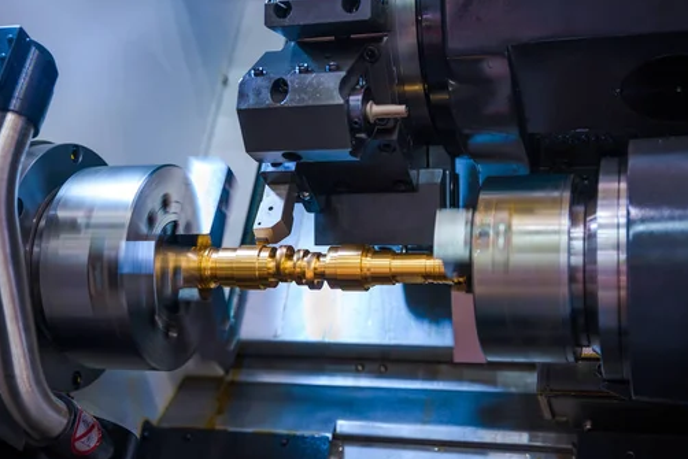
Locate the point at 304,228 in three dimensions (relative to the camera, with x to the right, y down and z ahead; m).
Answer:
(-0.06, 0.00, 1.36)

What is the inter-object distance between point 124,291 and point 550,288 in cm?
45

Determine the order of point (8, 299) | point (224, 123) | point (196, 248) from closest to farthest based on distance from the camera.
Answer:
1. point (8, 299)
2. point (196, 248)
3. point (224, 123)

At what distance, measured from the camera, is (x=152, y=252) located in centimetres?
98

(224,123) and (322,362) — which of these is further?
(224,123)

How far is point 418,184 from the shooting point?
115cm

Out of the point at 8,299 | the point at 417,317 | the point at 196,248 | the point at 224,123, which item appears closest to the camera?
the point at 8,299

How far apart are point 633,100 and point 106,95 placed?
717mm

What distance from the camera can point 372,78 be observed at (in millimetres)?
1028

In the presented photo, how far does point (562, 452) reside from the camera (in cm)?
107

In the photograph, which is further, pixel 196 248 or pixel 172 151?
pixel 172 151

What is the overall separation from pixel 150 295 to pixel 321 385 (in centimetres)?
36

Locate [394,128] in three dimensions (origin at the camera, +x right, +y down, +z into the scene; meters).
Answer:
(0.06, -0.12, 1.04)

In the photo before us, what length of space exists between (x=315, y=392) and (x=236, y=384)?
13cm

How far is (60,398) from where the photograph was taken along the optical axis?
0.94 meters

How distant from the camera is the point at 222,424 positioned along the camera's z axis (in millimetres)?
1216

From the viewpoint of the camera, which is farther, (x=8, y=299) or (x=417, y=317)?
(x=417, y=317)

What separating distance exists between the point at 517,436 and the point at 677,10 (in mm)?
541

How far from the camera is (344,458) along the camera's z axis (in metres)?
1.14

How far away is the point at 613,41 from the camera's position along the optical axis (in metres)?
0.90

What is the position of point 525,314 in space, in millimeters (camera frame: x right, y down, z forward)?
(172, 80, 831)

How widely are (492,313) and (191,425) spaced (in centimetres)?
56

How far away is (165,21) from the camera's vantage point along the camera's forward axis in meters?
1.41
